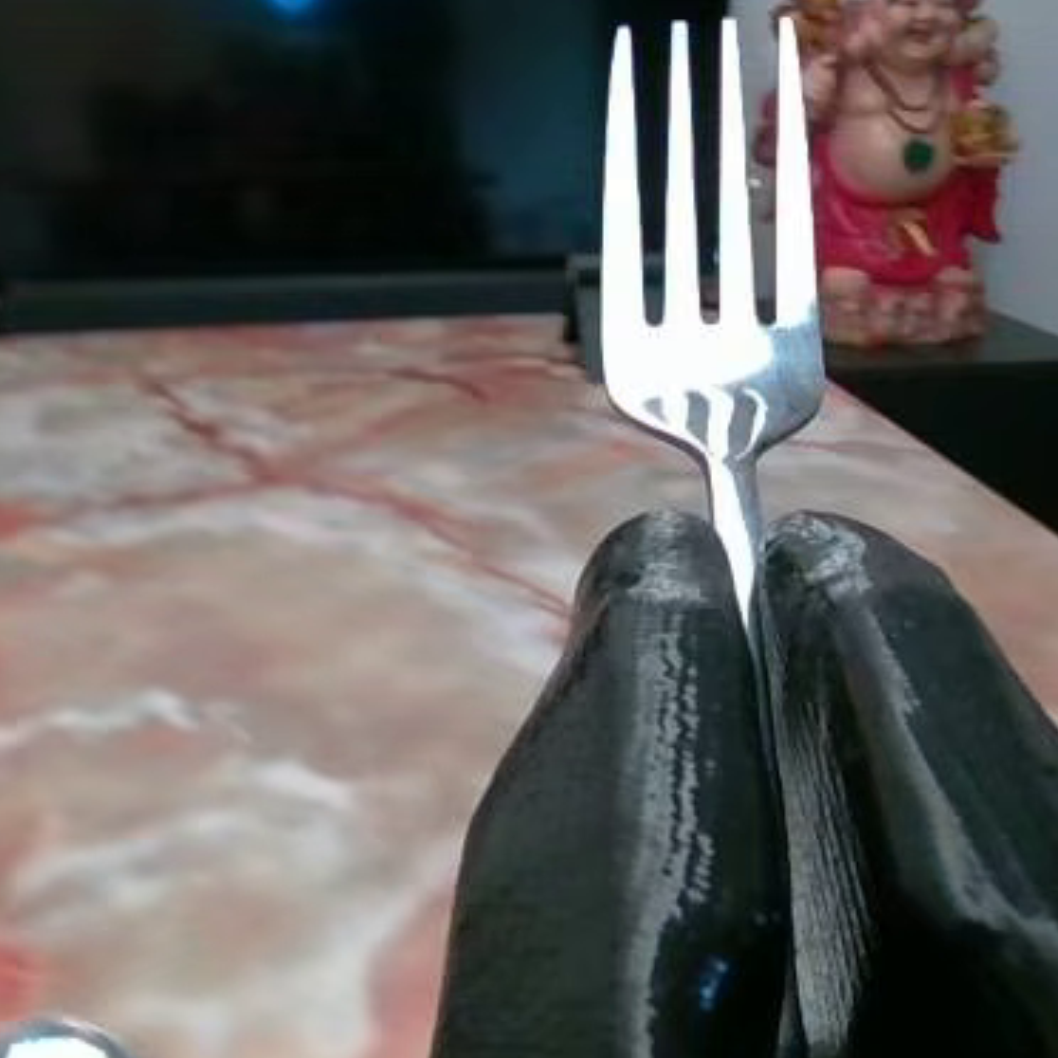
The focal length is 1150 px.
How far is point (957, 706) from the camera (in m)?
0.068
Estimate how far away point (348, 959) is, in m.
0.234
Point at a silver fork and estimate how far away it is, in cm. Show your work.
Location: (723, 385)
Edge pixels: (601, 352), (816, 337)
Size in the image = √((816 - 601)² + (352 - 337)²) = 216 px
Real size ≈ 2.4 cm
Depth = focal length · real size / size in the image = 1150 · 2.4 / 216 = 12.8 cm
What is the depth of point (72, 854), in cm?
26.6
